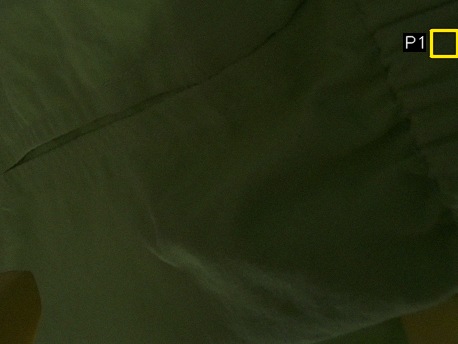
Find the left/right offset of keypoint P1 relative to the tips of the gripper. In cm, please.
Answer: 3.5 centimetres to the right.
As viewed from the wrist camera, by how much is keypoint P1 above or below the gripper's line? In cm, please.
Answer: 5.8 centimetres up.
